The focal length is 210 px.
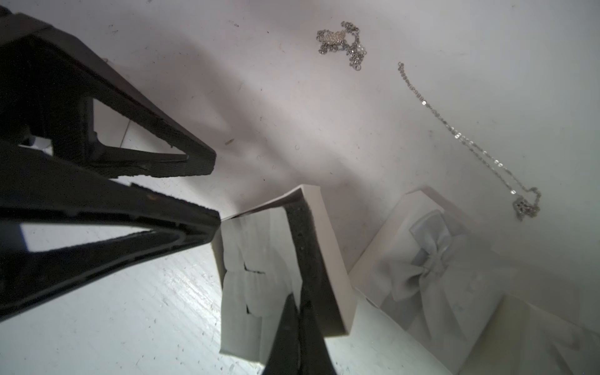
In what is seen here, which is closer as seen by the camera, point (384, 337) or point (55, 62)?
point (55, 62)

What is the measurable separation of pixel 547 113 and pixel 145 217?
286 mm

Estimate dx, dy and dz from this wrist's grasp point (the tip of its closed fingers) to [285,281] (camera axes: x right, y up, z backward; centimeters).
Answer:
(-0.6, 1.1, 0.3)

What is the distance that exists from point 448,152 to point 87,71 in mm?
227

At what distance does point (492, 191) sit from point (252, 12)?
0.249 metres

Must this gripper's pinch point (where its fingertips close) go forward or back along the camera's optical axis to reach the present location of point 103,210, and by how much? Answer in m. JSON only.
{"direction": "back", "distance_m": 0.033}

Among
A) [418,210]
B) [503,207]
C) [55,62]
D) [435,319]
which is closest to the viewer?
[55,62]

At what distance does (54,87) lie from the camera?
89 millimetres

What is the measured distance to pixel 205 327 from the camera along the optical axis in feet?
0.506

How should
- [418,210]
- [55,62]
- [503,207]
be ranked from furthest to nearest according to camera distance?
[503,207]
[418,210]
[55,62]

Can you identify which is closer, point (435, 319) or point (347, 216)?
point (435, 319)

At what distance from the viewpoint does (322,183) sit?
0.553 feet

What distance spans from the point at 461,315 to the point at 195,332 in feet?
0.576

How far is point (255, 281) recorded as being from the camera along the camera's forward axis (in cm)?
10.7

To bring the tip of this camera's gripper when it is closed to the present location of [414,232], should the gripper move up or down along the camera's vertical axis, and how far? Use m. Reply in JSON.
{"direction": "up", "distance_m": 0.023}

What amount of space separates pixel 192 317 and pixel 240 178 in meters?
0.102

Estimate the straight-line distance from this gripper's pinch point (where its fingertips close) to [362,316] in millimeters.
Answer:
81

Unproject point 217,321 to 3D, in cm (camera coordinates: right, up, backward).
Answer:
(-6.0, -9.3, -15.5)

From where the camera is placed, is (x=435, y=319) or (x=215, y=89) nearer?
(x=435, y=319)

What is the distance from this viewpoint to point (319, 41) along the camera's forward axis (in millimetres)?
189

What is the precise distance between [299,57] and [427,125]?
4.79 inches

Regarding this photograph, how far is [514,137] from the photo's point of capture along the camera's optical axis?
6.72 inches

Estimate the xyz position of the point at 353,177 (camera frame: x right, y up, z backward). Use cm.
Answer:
(4.4, 0.6, -16.9)

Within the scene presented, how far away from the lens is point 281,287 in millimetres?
95

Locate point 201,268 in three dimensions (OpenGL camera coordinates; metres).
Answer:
(-0.074, -0.060, -0.161)

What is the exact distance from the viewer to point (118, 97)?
97mm

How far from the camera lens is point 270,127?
0.581 ft
